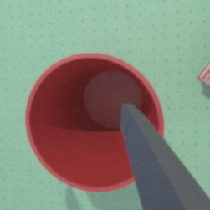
Measured from the camera, the cup at 88,120 is 0.289 metres away.
Relative to the camera, pixel 174,9 sits at a depth of 0.275 metres.
The depth of pixel 30,95 is 0.192 metres.
Along the camera's viewing axis, pixel 151,8 is 0.277 metres out.
Seen from the camera, pixel 93,26 lies at a depth of 0.287 metres.
Relative to the camera, pixel 54,186 sits at a depth of 0.318 metres.
The depth of pixel 38,57 is 0.299 metres.
